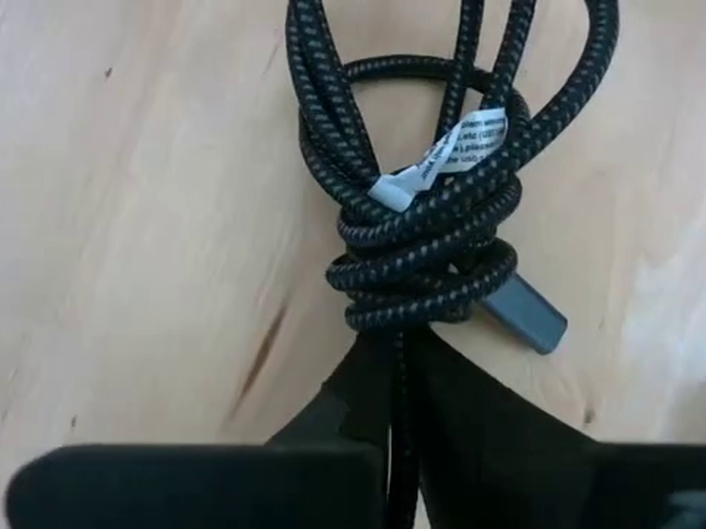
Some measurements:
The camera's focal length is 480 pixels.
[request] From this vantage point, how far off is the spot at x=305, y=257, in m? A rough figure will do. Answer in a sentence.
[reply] The spot at x=305, y=257 lies at roughly 0.14 m from the camera.
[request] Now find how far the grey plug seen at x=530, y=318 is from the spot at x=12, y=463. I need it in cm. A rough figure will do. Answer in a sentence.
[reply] In the real scene, the spot at x=12, y=463 and the grey plug seen at x=530, y=318 are separated by 14 cm, point to point.
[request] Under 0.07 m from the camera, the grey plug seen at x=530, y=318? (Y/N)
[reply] N
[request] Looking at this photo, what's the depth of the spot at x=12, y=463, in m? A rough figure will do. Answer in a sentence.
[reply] The estimated depth of the spot at x=12, y=463 from the camera is 0.12 m.
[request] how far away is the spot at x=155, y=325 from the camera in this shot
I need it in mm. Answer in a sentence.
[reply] The spot at x=155, y=325 is at a depth of 128 mm.
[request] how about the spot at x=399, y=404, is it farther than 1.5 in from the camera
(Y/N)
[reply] Y
